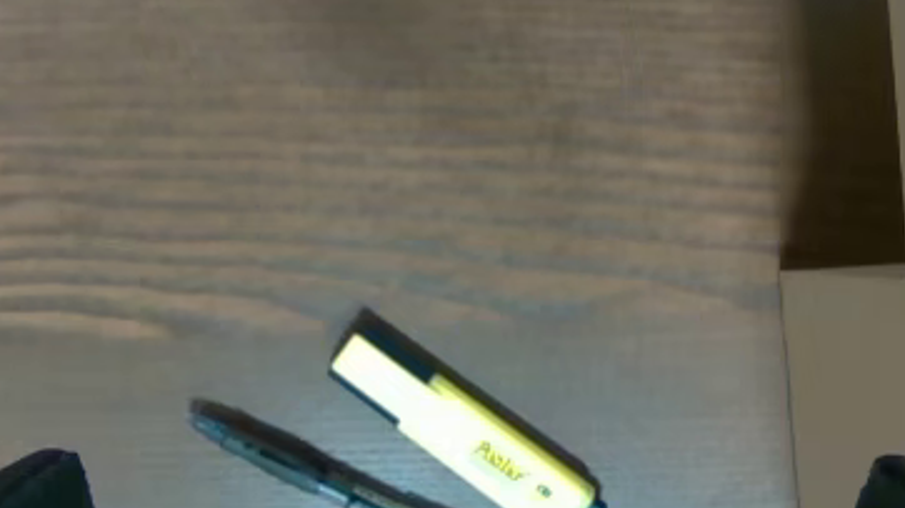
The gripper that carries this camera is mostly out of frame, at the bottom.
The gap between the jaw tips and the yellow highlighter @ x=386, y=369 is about 21 centimeters.
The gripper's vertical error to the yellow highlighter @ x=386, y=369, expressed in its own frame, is 11 centimeters down.
